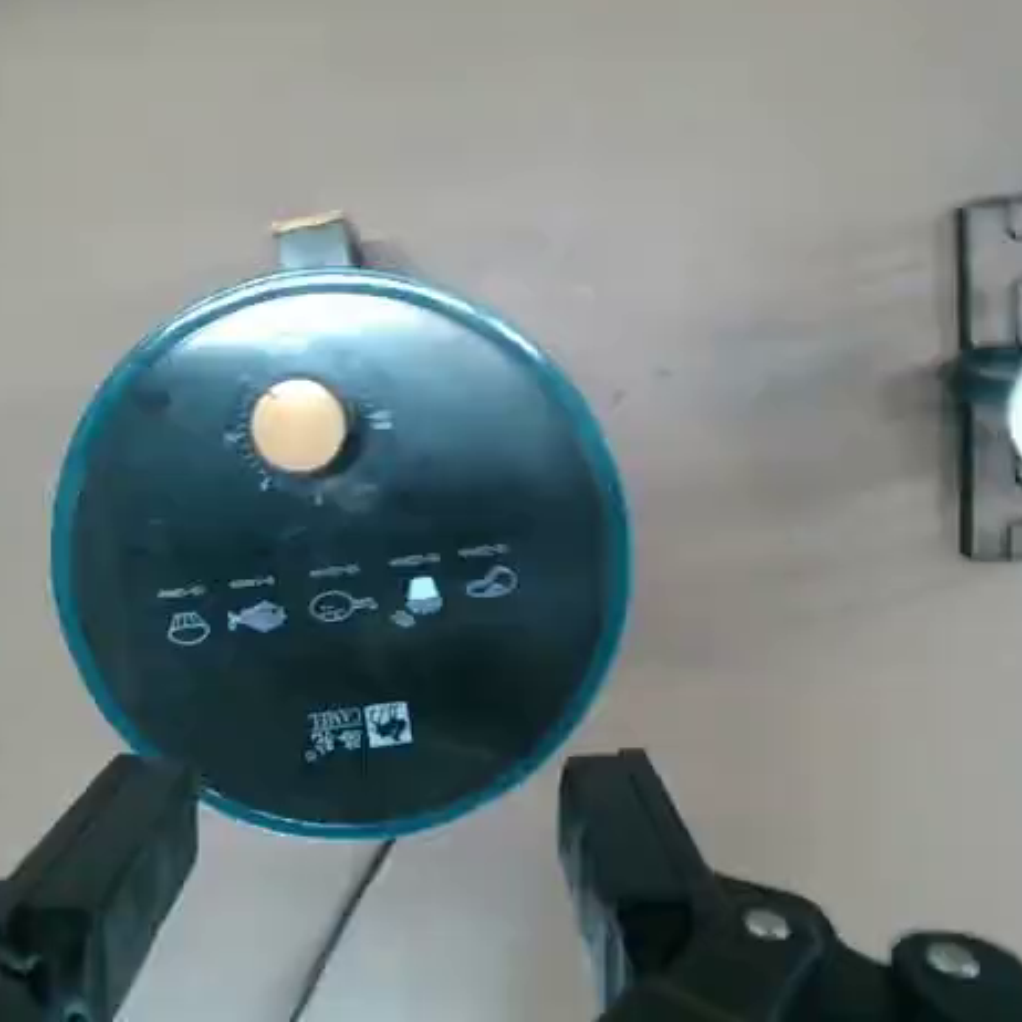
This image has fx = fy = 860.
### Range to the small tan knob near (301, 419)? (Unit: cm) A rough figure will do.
28 cm

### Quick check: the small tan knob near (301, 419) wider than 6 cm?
no

